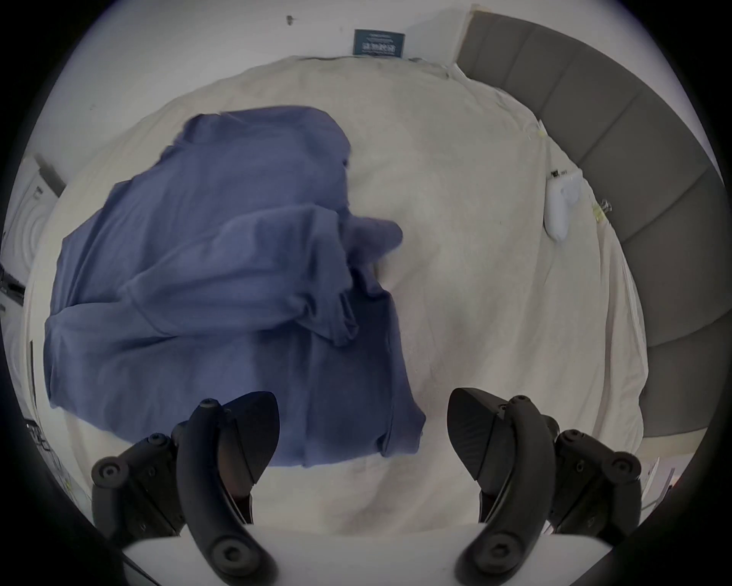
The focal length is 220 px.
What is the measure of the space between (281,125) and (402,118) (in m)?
0.171

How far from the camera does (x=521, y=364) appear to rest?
13.3cm

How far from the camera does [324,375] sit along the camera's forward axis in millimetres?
164

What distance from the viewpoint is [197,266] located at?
0.159 m

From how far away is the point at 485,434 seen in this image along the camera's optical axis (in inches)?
3.60

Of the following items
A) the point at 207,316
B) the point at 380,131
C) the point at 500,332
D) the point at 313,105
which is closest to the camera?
the point at 500,332

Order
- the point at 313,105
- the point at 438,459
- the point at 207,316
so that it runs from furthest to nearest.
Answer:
the point at 313,105 > the point at 207,316 > the point at 438,459

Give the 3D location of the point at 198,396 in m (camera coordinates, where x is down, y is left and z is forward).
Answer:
(0.097, 0.160, 0.150)

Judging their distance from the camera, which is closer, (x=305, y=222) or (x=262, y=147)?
(x=305, y=222)

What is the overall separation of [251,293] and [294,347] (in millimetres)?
59

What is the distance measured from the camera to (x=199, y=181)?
201 millimetres

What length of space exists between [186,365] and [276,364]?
99 mm

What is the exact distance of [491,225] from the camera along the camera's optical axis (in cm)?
16.6

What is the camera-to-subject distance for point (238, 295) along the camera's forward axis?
0.168m

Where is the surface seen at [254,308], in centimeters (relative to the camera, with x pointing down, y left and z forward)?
(1.2, 9.6, 17.1)

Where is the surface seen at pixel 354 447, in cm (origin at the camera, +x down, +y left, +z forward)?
(12.0, 0.9, 14.2)

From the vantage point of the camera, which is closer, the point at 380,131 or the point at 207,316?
the point at 207,316

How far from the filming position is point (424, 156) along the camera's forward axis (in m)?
0.188

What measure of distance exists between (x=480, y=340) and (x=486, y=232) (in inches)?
3.64

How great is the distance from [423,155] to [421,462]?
0.263 meters

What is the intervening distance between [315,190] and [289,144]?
3.81 inches

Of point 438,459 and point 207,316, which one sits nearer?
point 438,459

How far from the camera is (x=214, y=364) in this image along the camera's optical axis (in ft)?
0.523
